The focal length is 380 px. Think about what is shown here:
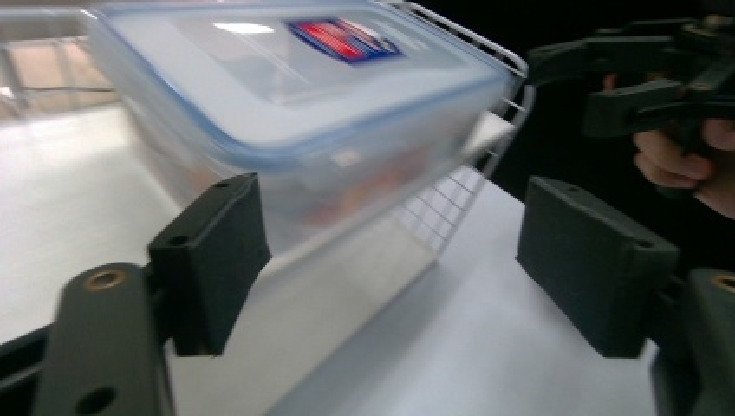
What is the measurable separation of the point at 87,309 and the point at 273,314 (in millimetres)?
306

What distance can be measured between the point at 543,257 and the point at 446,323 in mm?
333

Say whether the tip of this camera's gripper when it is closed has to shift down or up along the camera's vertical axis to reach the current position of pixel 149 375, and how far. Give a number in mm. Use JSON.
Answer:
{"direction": "down", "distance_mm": 21}

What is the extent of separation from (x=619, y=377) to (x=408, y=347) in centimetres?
24.9

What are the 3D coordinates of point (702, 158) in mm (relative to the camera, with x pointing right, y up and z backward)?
(218, 32, -242)

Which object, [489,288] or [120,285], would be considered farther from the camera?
[489,288]

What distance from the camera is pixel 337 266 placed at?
412 mm

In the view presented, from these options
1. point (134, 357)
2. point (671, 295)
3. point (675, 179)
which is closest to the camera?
point (134, 357)

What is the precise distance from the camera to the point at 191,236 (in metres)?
0.073

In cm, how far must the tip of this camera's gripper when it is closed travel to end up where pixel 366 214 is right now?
9.6

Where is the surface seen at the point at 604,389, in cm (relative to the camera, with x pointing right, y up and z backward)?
(25.5, -19.5, -40.2)

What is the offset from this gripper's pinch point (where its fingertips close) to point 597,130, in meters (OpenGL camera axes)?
(0.129, 0.049, -0.114)

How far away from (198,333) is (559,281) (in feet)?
0.281

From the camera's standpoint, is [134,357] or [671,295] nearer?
[134,357]

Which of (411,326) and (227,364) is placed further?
(411,326)

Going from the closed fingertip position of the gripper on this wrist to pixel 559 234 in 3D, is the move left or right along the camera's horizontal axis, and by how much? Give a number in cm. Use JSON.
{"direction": "right", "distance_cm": 3.8}

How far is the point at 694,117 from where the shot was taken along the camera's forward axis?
0.212m

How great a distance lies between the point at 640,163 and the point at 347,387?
297 millimetres

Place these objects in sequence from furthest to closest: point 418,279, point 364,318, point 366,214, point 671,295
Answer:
1. point 418,279
2. point 364,318
3. point 366,214
4. point 671,295

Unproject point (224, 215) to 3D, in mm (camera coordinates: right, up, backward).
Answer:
(-32, -2, -83)

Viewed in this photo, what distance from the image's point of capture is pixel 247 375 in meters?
0.309

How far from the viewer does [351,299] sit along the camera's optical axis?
0.387 metres

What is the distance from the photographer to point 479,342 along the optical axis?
40.6cm

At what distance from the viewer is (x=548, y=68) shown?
0.879 ft

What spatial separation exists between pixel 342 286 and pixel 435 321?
0.110 meters

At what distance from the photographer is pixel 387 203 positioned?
0.217 metres

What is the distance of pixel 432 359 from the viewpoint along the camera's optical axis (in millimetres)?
377
